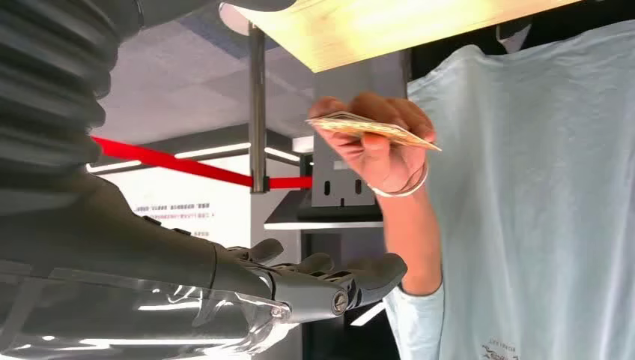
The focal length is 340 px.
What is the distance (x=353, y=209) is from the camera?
3.270 ft

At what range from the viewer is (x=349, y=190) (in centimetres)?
101.2
